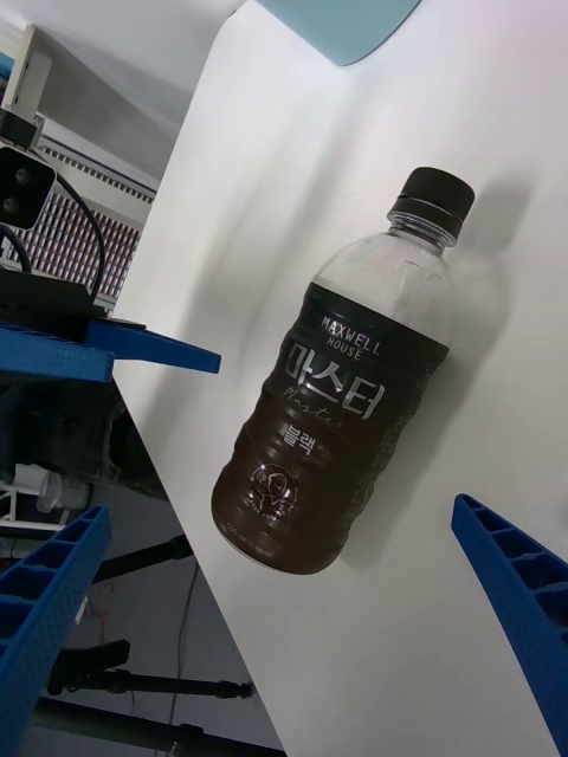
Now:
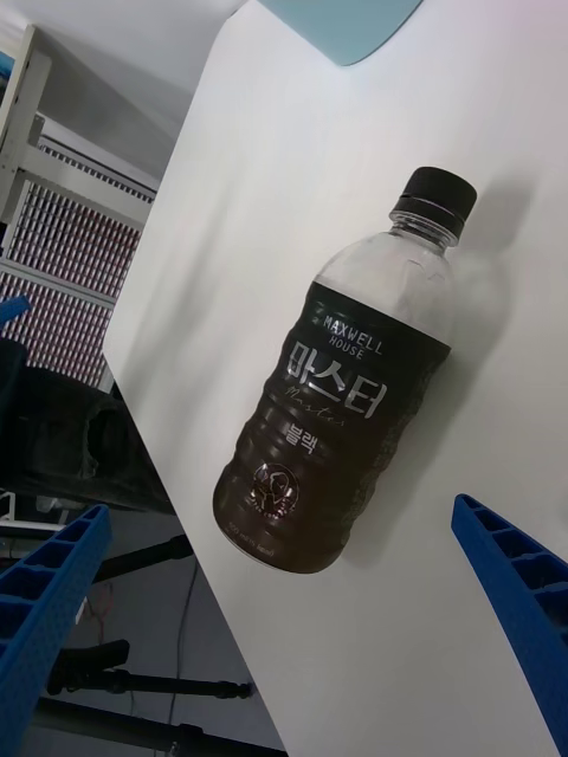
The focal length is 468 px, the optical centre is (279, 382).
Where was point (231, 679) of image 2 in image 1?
[231, 679]
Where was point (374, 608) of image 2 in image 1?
[372, 609]
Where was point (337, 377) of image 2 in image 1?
[335, 378]
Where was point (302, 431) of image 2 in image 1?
[300, 432]
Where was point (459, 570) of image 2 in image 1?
[457, 571]
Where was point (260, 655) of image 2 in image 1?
[259, 656]
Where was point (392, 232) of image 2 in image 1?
[390, 232]
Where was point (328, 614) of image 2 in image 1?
[327, 615]
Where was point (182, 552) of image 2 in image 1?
[182, 553]
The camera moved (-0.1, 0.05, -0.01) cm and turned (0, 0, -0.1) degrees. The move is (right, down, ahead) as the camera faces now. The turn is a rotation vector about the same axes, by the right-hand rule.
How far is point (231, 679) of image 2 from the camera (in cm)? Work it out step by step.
Same point in image 1: (231, 679)
Lens distortion: small
Without the rotation = (231, 679) rotated by (0, 0, 0.1) degrees = (230, 679)
Shift in x = 230 - 231 = -1 px, too small to triangulate
Depth by eye ≈ 160.8 cm
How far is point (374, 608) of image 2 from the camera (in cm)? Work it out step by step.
Same point in image 1: (372, 609)
Lens distortion: small
Without the rotation = (372, 609) rotated by (0, 0, 0.1) degrees = (372, 609)
Shift in x = 372 - 374 = -2 px, too small to triangulate
Depth by eye ≈ 21.6 cm
